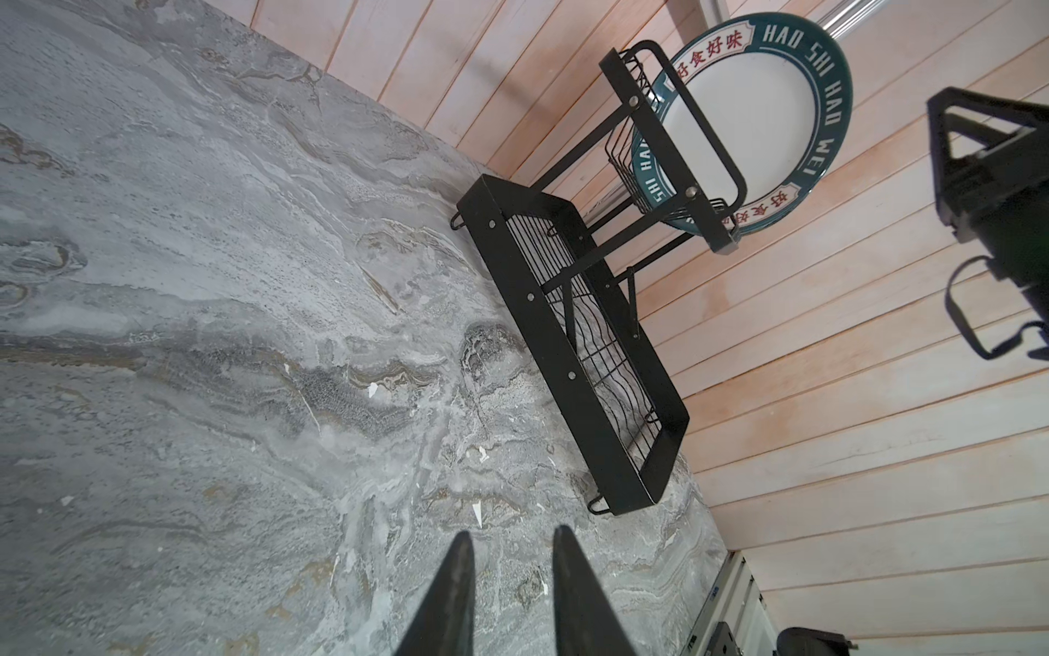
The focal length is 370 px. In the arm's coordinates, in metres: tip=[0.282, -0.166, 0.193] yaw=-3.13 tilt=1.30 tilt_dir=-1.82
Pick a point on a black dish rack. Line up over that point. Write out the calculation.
Black dish rack: pixel (584, 374)
Where the gripper would land: (276, 625)
Error right in the image ≈ 0.205 m
Error up in the image ≈ 0.213 m
Image right, in the arm's axes = (cos(yaw), sin(yaw)) = (cos(-3.13), sin(-3.13)) = (-1.000, -0.012)
Image up, in the arm's axes = (-sin(yaw), cos(yaw)) = (0.012, -1.000)
Move = error right × image right + error up × image up = 0.205 × (-1.000, -0.012) + 0.213 × (0.012, -1.000) = (-0.202, -0.215) m
Goal = tip + move = (0.282, -0.166) + (-0.202, -0.215) = (0.080, -0.381) m
Distance to move = √((-0.202)² + (-0.215)²) = 0.295 m
Lined up already (within 0.02 m)? 0.295 ≥ 0.02, so no
